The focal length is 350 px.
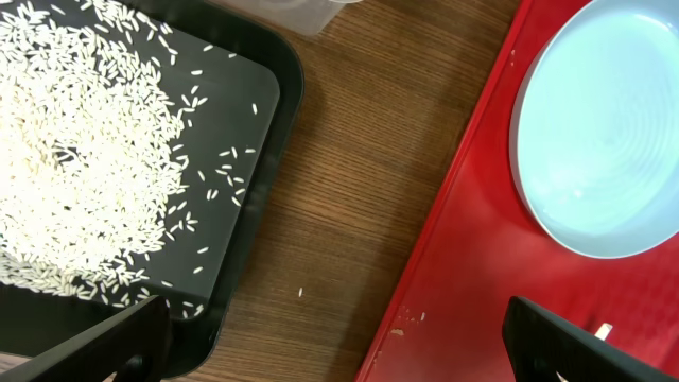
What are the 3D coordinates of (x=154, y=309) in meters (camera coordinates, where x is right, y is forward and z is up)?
(-0.048, 0.088, -0.030)

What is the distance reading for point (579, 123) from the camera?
0.794 feet

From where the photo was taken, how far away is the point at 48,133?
0.18 metres

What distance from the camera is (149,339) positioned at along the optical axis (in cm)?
8.5

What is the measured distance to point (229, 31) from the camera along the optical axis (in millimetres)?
176

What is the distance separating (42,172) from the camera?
182 mm

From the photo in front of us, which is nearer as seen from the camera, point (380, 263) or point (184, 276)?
point (184, 276)

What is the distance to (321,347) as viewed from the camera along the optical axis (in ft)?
0.79

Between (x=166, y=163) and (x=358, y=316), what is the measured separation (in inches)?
6.23

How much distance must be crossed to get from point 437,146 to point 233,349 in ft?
0.62

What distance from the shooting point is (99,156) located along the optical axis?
0.19 metres

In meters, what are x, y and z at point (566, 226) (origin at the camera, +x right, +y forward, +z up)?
(0.168, 0.256, -0.025)

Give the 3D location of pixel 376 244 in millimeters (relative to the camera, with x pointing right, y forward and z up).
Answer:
(24, 233, -35)

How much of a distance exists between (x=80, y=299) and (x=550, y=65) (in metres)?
0.33

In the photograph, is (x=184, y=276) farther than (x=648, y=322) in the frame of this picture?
No

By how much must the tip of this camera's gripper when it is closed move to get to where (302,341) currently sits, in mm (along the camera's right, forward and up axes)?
(-25, 140, -68)

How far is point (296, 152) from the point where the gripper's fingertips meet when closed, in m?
0.13

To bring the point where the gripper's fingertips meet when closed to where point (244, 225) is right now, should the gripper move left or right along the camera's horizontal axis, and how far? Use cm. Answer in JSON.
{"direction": "left", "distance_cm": 5.8}

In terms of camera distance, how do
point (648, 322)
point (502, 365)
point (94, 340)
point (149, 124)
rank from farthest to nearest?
1. point (648, 322)
2. point (502, 365)
3. point (149, 124)
4. point (94, 340)

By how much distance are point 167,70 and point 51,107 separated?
6.1 centimetres

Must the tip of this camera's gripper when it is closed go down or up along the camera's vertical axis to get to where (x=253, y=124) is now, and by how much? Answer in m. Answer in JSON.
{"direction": "up", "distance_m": 0.073}

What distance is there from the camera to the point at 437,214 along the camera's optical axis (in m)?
0.24

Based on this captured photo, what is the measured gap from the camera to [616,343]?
0.29 meters

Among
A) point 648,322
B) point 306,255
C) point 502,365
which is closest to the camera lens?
point 306,255

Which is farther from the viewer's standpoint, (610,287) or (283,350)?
(610,287)

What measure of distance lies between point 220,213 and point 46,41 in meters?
0.12

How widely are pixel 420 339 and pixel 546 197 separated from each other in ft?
0.45
